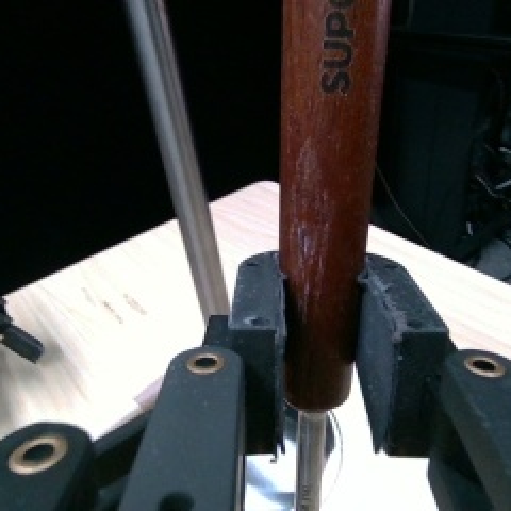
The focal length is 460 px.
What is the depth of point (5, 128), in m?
1.045
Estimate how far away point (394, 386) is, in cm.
7.3
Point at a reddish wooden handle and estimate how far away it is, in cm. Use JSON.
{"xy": [337, 28], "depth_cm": 7.2}
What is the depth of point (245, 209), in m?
0.706
